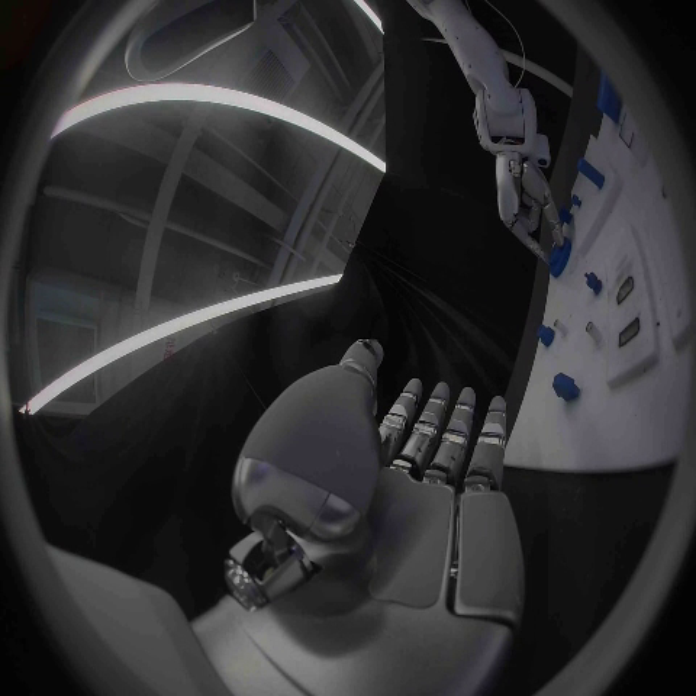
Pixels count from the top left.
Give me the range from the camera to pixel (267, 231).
Approximately 222.5 centimeters.
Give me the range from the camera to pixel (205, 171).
Approximately 127.8 centimeters.
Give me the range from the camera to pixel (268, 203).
Approximately 204.5 centimeters.
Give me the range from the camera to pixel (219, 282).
Approximately 208.2 centimeters.
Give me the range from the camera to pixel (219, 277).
Approximately 205.7 centimeters.
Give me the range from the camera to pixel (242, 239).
Approximately 202.8 centimeters.
